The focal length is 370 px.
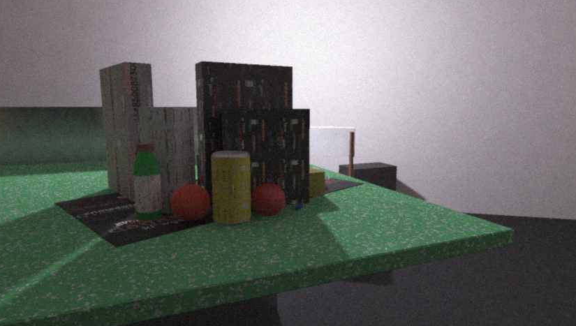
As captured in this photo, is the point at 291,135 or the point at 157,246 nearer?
the point at 157,246

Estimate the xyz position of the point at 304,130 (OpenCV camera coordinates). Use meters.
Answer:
(0.034, -0.065, 0.742)

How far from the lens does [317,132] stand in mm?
2488

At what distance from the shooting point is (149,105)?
77.6 centimetres

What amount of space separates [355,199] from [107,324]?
554 mm

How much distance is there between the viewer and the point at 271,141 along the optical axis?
2.369 feet

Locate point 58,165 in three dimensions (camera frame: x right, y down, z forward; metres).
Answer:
(-0.805, 0.010, 1.284)

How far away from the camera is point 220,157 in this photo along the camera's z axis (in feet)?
1.982

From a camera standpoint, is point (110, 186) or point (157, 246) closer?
point (157, 246)

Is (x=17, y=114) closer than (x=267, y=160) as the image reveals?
No

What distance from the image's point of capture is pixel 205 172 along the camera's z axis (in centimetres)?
74.7

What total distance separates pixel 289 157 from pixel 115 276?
1.291 feet

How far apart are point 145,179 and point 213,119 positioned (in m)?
0.182

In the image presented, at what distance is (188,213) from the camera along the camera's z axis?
62.5cm

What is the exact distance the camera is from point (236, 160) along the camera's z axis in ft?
1.987

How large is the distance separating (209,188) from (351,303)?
1.363m

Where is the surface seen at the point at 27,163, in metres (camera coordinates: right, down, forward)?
(-0.931, 0.002, 1.312)

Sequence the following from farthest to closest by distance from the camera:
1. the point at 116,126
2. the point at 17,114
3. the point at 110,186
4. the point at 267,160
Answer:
the point at 17,114
the point at 110,186
the point at 116,126
the point at 267,160

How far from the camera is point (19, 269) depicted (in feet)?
1.515

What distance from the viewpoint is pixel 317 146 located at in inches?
98.52

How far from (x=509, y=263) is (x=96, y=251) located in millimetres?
2510

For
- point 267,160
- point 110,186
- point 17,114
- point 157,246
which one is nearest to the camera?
point 157,246

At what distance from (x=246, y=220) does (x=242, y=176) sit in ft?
0.264
